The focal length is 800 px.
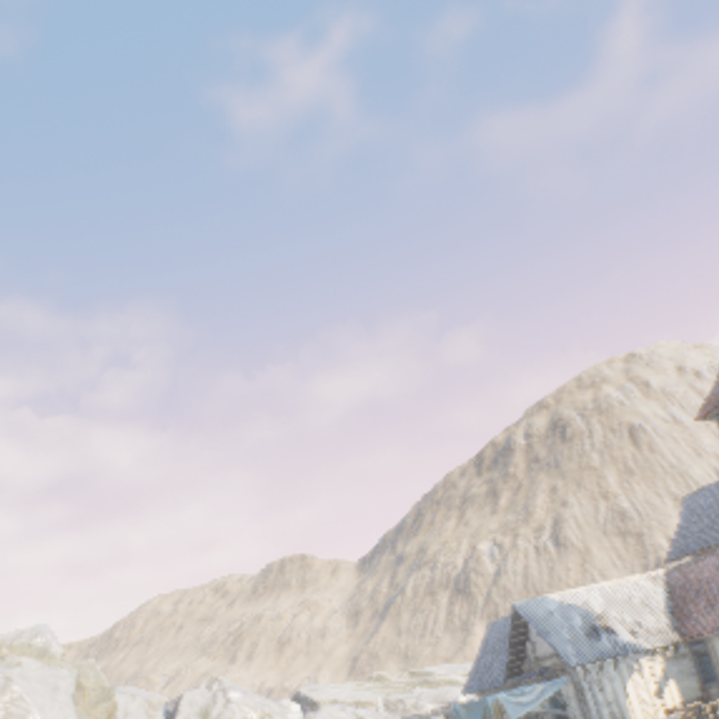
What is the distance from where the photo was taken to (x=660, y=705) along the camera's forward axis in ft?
94.0

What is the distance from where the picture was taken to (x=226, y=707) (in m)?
37.9

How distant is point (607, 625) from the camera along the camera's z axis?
3045cm

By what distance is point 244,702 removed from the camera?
38.9 metres

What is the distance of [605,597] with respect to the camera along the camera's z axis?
105 feet

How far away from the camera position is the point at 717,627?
28442 mm

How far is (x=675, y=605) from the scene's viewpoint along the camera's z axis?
105 ft
